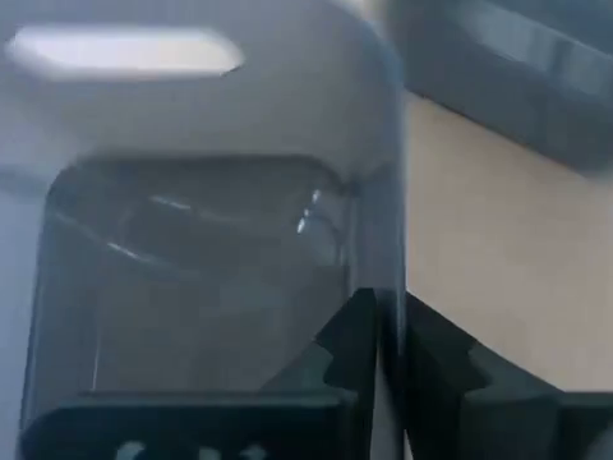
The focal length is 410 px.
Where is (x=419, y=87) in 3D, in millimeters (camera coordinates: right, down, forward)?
(44, -55, 156)

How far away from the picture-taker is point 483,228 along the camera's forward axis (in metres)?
0.15

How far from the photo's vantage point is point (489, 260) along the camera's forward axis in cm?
15.2

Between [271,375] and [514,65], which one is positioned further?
[271,375]

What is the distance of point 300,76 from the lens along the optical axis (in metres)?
0.16

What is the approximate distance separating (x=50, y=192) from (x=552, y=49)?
7.08 inches

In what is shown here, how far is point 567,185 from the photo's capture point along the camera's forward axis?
0.15 metres

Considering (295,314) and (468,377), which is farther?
(295,314)

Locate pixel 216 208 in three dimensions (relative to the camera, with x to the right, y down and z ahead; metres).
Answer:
(-0.034, -0.008, 0.162)

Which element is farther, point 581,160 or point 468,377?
point 581,160

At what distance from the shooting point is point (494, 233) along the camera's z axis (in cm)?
15.3

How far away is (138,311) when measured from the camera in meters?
0.16

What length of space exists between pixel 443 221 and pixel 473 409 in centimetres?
11.3

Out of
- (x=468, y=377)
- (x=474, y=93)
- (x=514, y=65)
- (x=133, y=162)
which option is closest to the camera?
(x=468, y=377)

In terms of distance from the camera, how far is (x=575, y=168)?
0.15m

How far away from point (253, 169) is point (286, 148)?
1.5 cm

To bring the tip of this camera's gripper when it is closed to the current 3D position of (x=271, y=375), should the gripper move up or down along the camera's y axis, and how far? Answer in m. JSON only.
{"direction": "down", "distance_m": 0.032}

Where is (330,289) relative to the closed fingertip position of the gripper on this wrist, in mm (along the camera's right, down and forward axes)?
(-12, 2, 45)

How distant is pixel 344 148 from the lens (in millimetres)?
158

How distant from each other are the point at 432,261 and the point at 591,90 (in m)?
0.07

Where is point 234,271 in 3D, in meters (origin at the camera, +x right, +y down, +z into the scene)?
(-0.026, 0.016, 0.158)

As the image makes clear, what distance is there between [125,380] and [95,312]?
0.03m

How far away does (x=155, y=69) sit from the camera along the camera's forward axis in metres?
0.17

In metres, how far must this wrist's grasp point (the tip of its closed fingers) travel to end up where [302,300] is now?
0.05

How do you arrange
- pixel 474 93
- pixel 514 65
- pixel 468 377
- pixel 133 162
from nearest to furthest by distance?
1. pixel 468 377
2. pixel 514 65
3. pixel 474 93
4. pixel 133 162

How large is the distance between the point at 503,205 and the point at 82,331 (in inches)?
6.55

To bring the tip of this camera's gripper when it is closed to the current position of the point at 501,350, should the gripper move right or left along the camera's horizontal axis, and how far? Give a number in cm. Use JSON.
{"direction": "right", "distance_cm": 5.2}
